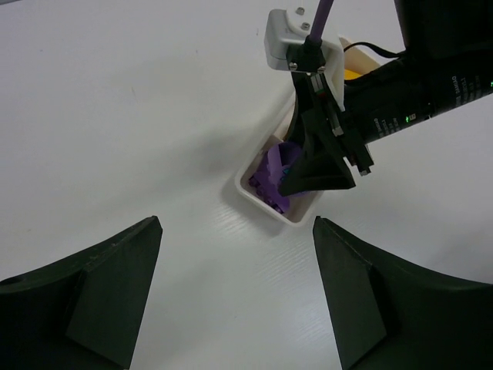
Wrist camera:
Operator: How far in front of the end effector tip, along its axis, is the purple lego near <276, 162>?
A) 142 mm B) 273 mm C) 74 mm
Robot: A
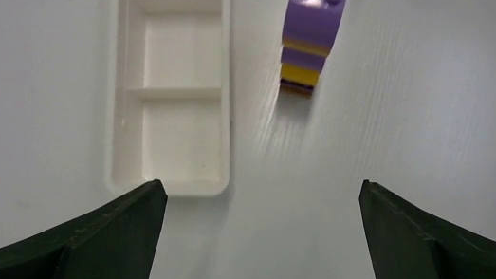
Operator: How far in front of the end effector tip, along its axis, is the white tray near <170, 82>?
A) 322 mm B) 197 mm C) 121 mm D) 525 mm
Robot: B
